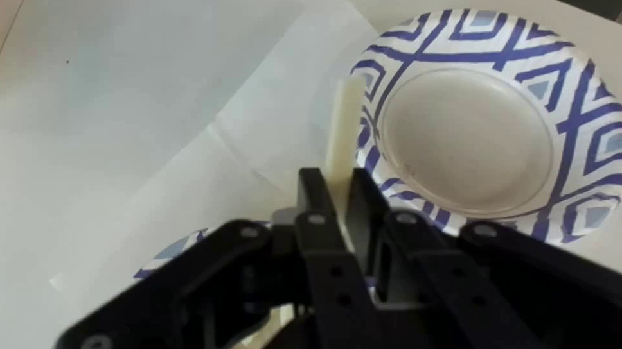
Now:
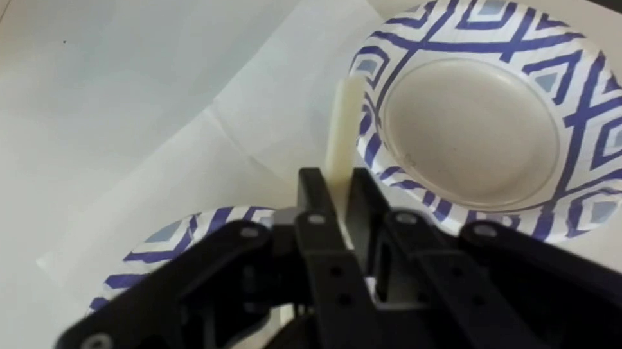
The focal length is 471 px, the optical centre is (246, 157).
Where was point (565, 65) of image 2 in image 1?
[556, 73]
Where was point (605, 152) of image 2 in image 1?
[597, 158]
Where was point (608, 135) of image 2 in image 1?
[600, 141]
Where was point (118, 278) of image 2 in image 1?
hidden
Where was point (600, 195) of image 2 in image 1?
[593, 200]
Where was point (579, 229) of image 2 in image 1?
[574, 234]
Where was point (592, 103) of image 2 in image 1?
[583, 110]
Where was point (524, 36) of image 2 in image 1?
[515, 46]
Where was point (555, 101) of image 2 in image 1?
[547, 108]
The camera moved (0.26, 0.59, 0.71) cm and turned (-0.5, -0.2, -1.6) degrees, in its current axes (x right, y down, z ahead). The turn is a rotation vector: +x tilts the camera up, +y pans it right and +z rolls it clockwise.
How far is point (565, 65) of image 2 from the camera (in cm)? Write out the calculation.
Match in image 1: (556, 73)
Lens distortion: small
Corrected for the turn = (556, 73) rotated by (0.5, 0.2, 1.6) degrees = (561, 77)
Shift in y = 77 - 65 = 12 px
Pixels from centre = 77 - 157 = -80 px
Depth = (focal length × move down - pixels from centre × move ahead) / shift = (471 × 0.59 - (-80) × 0.71) / 12 = (277.89 - (-56.8)) / 12 = 334.69 / 12 = 27.9 cm
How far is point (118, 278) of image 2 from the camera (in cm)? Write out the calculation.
Match in image 1: hidden, so can't triangulate
Estimated depth ≈ 22.9 cm
